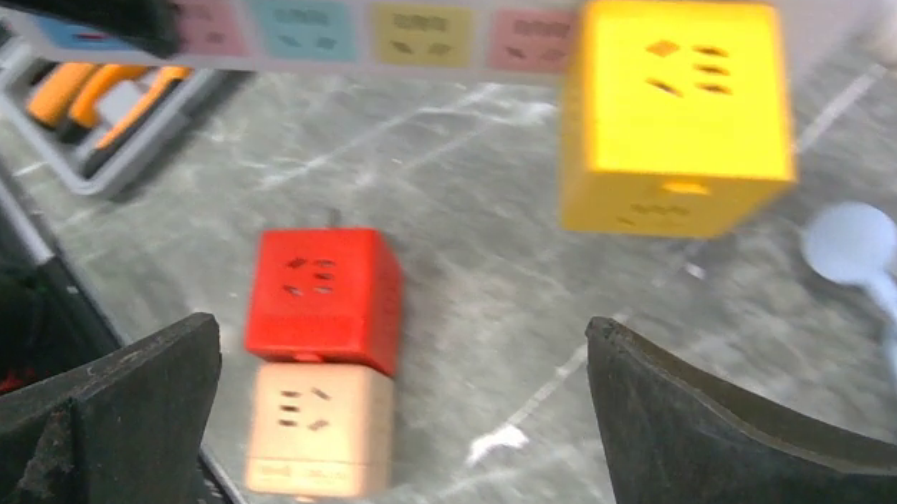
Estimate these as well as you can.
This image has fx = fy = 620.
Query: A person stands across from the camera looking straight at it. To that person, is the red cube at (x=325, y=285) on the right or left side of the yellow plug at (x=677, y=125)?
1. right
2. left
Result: 1
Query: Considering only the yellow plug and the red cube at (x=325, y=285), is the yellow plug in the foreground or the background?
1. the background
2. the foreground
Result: 2
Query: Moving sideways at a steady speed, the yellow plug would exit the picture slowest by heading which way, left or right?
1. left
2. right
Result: 1
